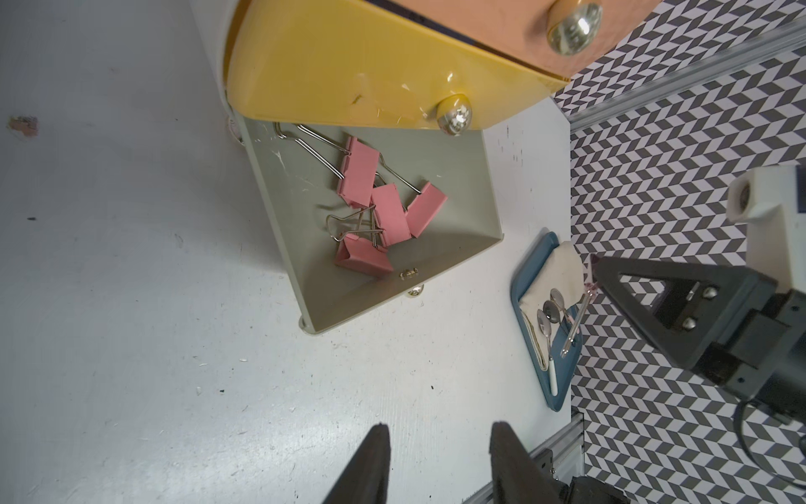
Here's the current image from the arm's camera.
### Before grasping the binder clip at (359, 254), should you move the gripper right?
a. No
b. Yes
a

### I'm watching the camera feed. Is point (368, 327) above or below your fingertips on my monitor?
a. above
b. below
a

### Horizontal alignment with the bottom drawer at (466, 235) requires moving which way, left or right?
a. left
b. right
b

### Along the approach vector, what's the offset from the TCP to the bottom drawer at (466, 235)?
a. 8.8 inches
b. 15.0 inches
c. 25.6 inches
a

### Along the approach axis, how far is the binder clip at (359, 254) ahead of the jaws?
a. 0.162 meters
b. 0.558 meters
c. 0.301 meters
a

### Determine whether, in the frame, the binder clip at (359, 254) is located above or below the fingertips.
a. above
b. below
a

